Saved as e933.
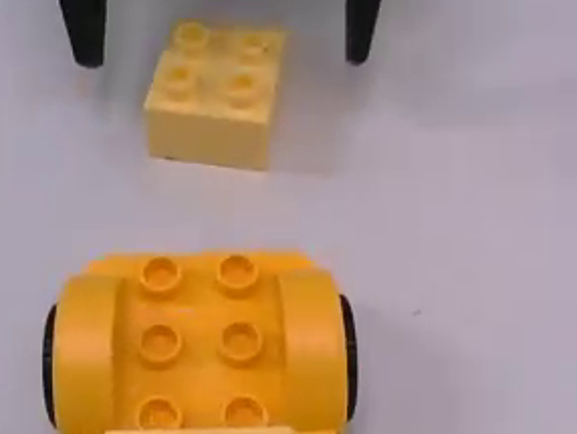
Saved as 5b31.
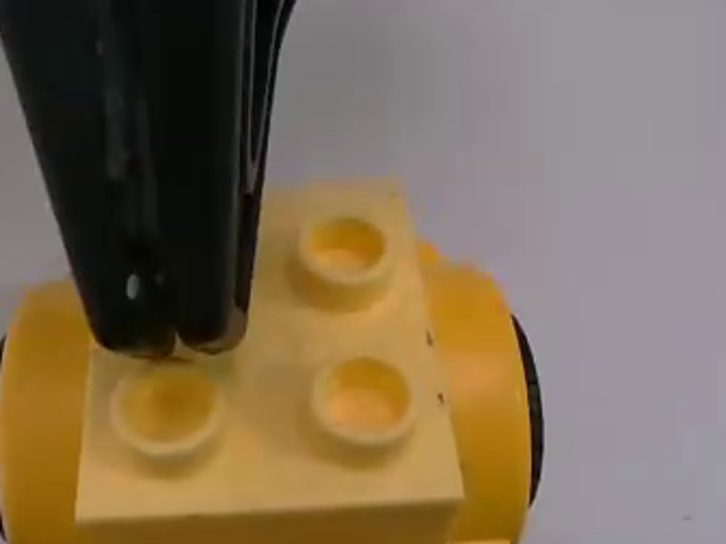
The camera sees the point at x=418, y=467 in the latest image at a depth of seven centimetres.
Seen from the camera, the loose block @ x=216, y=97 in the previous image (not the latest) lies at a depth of twenty centimetres.
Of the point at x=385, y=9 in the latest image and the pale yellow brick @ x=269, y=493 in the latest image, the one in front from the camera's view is the pale yellow brick @ x=269, y=493 in the latest image.
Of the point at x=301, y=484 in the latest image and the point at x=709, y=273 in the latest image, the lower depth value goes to the point at x=301, y=484 in the latest image.
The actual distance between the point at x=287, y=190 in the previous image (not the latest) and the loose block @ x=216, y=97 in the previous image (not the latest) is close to three centimetres.
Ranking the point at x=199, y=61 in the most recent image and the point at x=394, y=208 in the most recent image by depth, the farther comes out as the point at x=394, y=208 in the most recent image.
